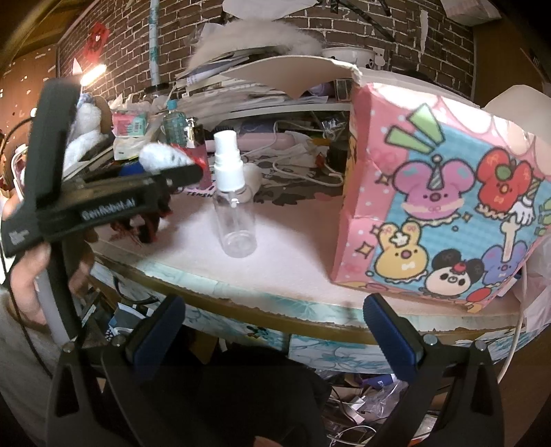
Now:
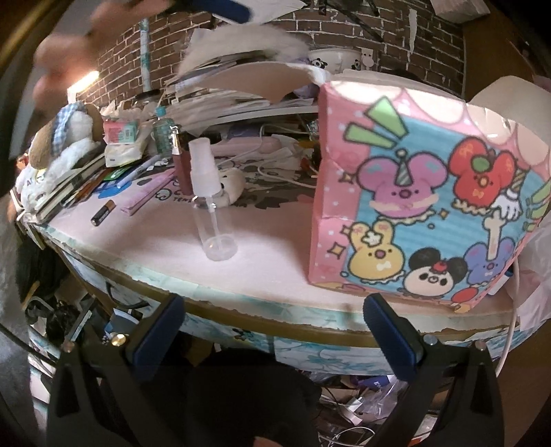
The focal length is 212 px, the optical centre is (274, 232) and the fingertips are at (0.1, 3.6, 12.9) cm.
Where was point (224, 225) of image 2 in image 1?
[244, 221]
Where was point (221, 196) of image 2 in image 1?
[243, 191]
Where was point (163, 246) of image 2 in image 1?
[179, 241]
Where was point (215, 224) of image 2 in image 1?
[236, 219]
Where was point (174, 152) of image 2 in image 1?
[189, 145]
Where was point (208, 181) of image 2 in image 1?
[232, 176]
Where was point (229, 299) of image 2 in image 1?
[250, 297]
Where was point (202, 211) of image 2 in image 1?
[221, 207]
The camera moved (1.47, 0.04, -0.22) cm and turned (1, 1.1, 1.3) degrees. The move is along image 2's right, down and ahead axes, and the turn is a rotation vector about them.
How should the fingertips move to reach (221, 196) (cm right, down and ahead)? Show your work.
In image 1: (243, 191)
Lens distortion: too large to triangulate
Estimated depth ≈ 14.7 cm
Right of the camera ≈ -3.8 cm
Down from the camera ≈ -2.6 cm
Offset = (right, down, depth) - fingertips = (-3.8, -2.6, 14.7) - (0.1, 3.6, 12.9) = (-3.9, -6.2, 1.8) cm
Between the fingers? no
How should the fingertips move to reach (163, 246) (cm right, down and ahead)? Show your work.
In image 1: (179, 241)
Lens distortion: too large to triangulate
Estimated depth ≈ 19.1 cm
Right of the camera ≈ -11.1 cm
Down from the camera ≈ 1.3 cm
Offset = (right, down, depth) - fingertips = (-11.1, 1.3, 19.1) - (0.1, 3.6, 12.9) = (-11.2, -2.3, 6.2) cm
Between the fingers? no
